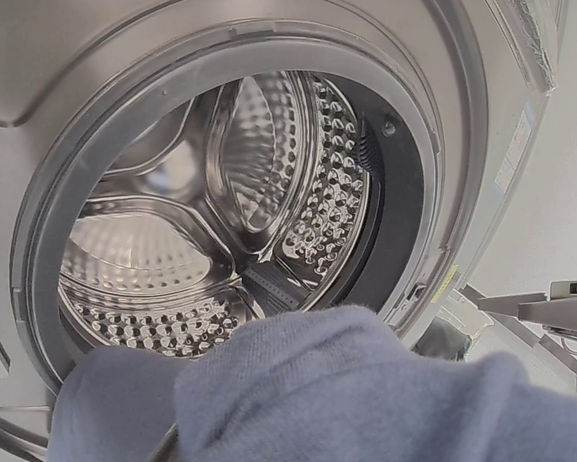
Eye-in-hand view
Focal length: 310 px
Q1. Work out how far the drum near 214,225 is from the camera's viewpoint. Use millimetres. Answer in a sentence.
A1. In this image, the depth of the drum near 214,225 is roughly 492 millimetres.

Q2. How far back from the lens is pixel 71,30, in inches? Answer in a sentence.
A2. Pixel 71,30 lies at roughly 3.3 inches from the camera.

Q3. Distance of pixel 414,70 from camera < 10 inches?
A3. yes

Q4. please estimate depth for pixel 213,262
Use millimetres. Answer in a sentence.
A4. Pixel 213,262 is at a depth of 536 millimetres.

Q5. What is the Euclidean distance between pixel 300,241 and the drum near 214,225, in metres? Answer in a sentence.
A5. The distance of pixel 300,241 from the drum near 214,225 is about 0.156 metres.

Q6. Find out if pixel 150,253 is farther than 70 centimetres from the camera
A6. no

